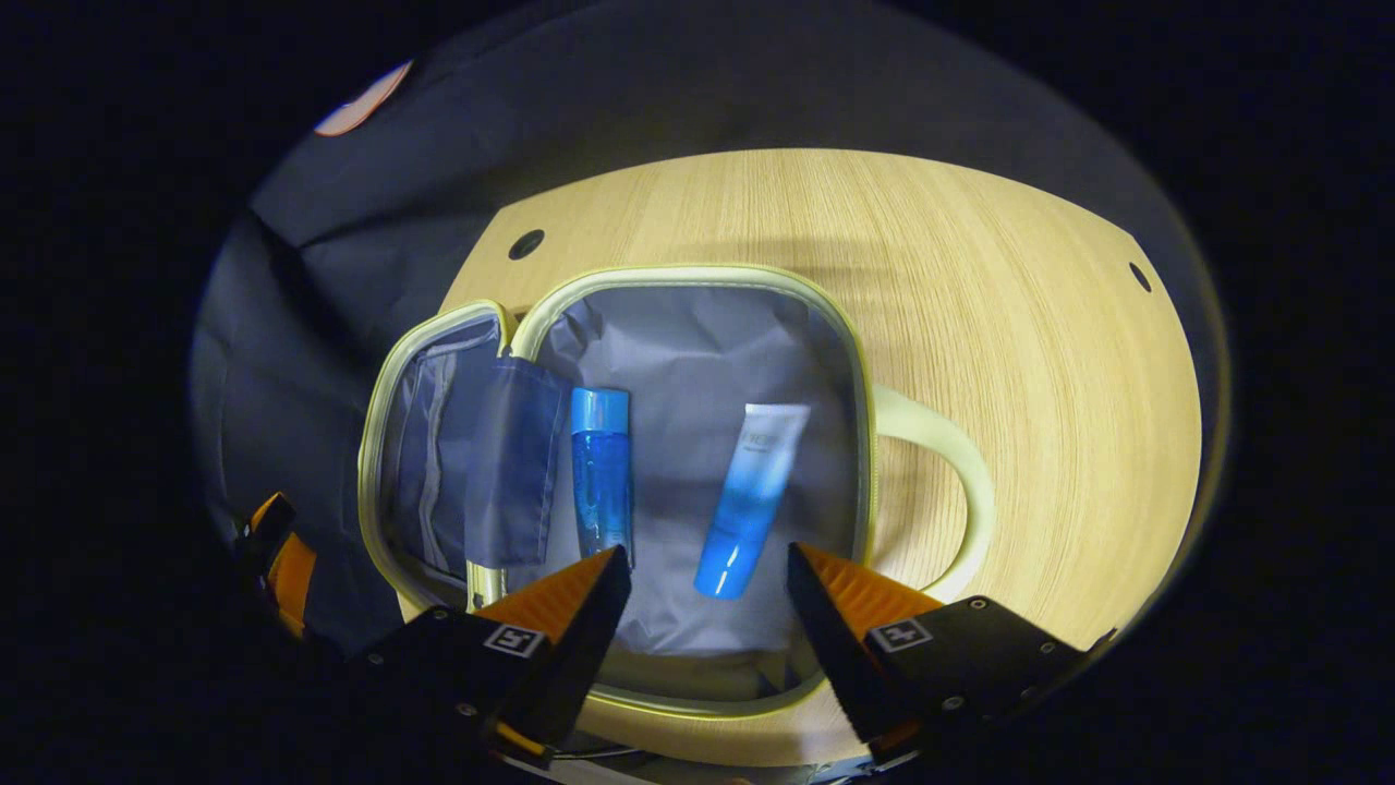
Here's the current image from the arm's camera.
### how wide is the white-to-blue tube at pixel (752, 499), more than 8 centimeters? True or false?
false

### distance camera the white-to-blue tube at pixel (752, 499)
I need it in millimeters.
192 millimeters

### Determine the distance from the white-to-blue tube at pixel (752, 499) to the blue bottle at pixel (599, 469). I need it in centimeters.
9.8 centimeters

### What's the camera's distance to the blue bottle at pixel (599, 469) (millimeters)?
215 millimeters

